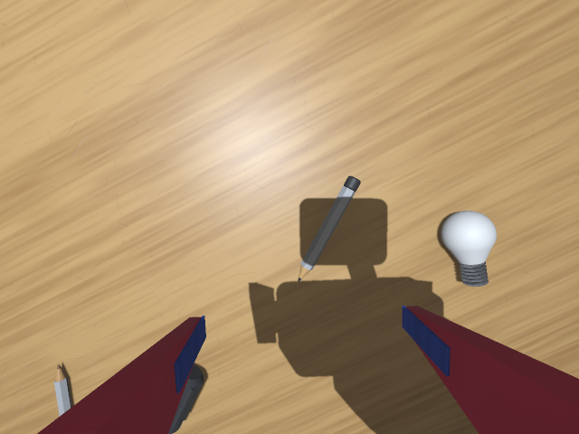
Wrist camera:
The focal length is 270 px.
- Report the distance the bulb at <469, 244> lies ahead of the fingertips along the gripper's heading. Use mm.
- 61 millimetres
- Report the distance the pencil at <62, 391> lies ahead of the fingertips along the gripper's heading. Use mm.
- 100 millimetres
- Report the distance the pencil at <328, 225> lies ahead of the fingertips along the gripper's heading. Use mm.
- 85 millimetres
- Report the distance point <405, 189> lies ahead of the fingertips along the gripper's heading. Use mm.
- 92 millimetres
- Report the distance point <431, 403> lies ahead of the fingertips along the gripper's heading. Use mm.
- 96 millimetres
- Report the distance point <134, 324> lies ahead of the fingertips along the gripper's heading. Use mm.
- 103 millimetres
